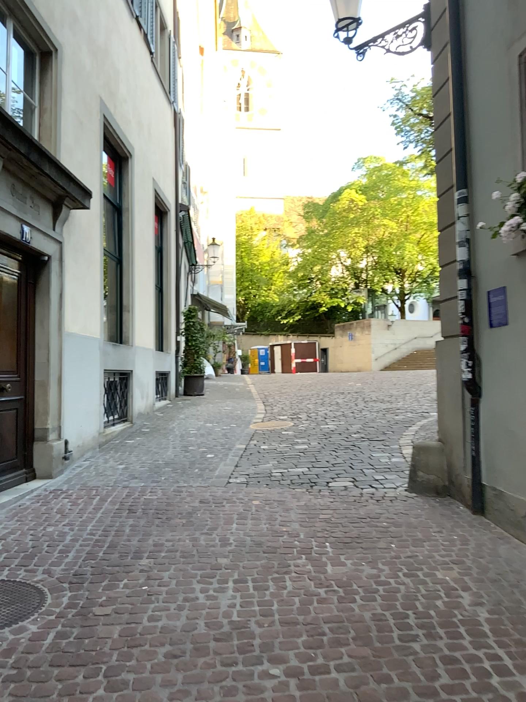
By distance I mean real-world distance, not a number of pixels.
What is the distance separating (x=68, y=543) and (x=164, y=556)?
0.77 m

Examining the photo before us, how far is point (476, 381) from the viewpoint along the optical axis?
184 inches

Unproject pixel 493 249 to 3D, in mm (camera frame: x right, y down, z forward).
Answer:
(1734, -703, 4367)

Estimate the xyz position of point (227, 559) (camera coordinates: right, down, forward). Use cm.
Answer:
(-22, 139, 376)

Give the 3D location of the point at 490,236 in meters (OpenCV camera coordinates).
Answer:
(1.73, -0.81, 4.40)

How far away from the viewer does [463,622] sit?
2.87m

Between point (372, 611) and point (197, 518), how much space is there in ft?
6.34

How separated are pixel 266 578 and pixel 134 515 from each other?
1621 mm

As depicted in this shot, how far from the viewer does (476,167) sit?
14.7 ft

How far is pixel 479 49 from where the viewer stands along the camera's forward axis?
4293mm

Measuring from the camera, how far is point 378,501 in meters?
4.99

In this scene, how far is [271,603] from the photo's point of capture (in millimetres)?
3135

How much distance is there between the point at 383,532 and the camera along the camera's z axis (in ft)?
13.8

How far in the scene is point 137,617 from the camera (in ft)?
9.94

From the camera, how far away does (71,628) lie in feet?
9.63

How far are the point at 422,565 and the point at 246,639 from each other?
134cm
